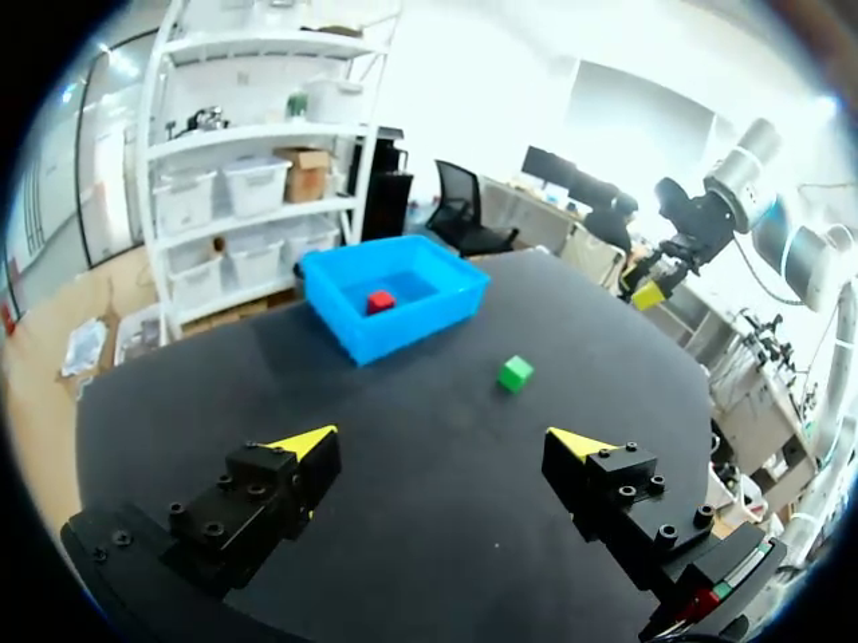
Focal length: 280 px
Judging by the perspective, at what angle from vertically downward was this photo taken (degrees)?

About 53°

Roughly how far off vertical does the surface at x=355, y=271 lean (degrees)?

About 5°

